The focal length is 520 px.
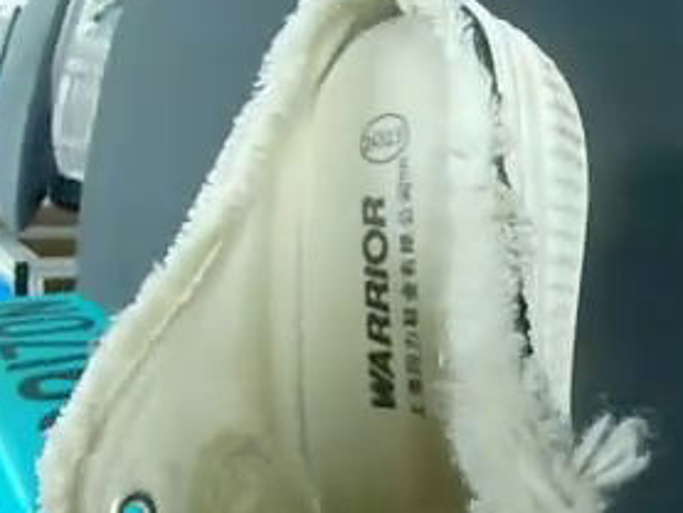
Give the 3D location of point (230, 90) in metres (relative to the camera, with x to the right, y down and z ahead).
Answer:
(-0.079, -0.107, 0.327)

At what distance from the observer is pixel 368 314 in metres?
0.125

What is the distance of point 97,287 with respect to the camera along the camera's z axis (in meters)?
0.496

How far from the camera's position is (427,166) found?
116mm

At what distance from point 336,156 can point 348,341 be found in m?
0.046

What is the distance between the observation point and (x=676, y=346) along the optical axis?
143 mm

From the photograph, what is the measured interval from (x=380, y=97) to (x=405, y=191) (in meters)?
0.025

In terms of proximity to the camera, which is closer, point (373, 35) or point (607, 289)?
point (373, 35)

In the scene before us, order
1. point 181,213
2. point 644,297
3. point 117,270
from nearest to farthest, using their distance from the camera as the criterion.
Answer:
point 644,297, point 181,213, point 117,270

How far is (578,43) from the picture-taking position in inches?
6.71

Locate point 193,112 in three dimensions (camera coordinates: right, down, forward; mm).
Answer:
(-113, -102, 360)

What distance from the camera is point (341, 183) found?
13.0 centimetres

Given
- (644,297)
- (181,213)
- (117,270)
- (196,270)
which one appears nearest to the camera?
(196,270)

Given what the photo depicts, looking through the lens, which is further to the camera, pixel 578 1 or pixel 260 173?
pixel 578 1

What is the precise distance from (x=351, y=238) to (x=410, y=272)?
1.9 cm

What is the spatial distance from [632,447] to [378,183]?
0.409 ft

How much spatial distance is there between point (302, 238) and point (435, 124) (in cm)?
4.3

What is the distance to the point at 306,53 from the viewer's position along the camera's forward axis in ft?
0.415

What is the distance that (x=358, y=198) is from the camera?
0.128 m

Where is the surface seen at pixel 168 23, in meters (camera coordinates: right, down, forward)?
(-0.170, -0.202, 0.416)

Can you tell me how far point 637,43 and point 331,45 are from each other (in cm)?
11.1

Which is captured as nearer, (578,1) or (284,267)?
(284,267)

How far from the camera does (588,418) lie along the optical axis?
6.47 inches
